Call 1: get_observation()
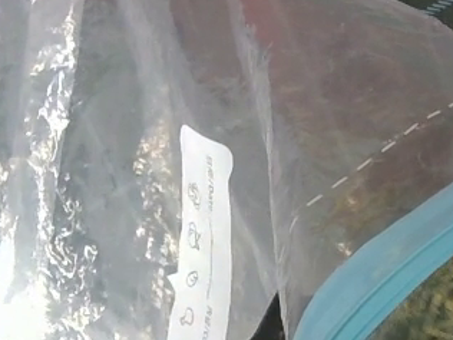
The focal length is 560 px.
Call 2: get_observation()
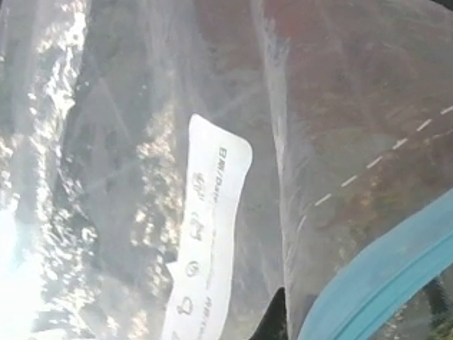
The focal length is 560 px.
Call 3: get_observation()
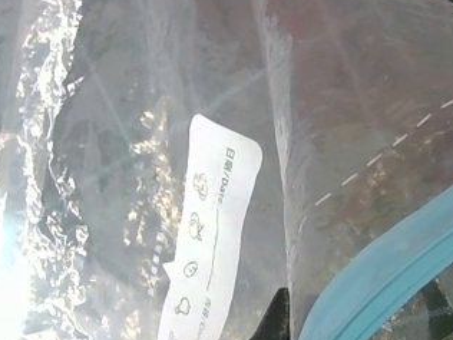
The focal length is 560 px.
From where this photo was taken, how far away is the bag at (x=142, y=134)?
10.0 in.

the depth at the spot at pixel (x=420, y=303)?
7.9 in.

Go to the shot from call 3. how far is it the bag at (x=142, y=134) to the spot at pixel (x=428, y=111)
5.0 in.

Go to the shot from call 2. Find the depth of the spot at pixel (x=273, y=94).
8.6 in.

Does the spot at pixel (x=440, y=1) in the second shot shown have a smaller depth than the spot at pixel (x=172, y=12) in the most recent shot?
Yes.

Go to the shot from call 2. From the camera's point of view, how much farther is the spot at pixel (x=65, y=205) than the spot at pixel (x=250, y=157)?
2.5 in.

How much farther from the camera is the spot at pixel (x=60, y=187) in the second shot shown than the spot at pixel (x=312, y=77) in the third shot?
3.6 in.

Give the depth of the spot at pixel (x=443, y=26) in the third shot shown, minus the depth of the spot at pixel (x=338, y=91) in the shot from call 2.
-1.2 in.

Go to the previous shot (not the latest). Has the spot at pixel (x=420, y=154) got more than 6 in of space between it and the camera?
Yes.

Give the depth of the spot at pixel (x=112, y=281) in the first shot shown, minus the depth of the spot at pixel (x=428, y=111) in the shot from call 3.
4.3 in.

